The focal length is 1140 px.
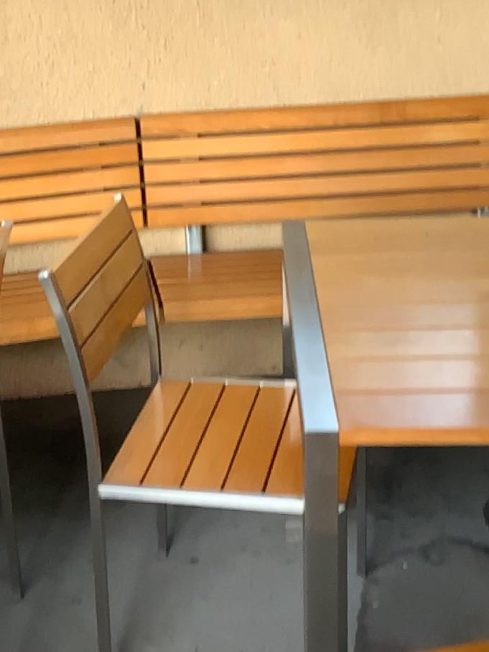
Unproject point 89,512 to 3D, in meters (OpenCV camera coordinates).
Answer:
(-0.38, 0.45, 2.76)

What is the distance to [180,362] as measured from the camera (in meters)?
3.18

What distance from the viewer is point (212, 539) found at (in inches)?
105

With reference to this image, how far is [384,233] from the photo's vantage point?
2.35 meters

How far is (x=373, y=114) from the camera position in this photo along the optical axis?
3.07 meters

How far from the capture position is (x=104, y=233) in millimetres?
2244

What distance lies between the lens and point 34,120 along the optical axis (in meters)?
2.96

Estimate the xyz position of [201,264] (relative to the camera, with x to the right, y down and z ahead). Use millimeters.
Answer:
(-106, -151, 2805)

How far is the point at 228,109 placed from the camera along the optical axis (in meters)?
3.05

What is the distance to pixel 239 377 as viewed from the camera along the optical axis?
310cm

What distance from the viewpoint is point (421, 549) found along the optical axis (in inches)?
101
